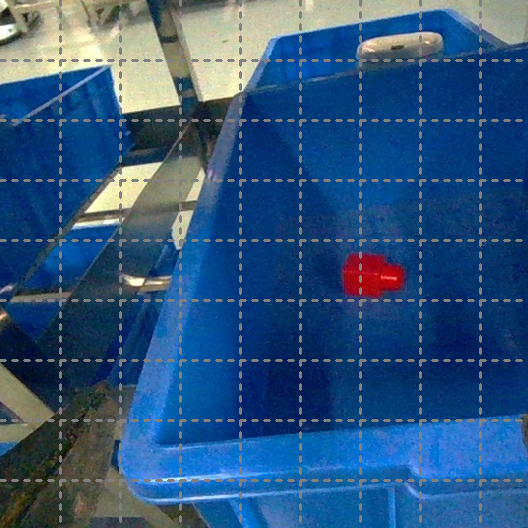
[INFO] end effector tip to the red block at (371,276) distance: 40.6cm
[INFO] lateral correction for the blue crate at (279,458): left by 0.9cm
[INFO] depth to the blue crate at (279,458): 18.3cm
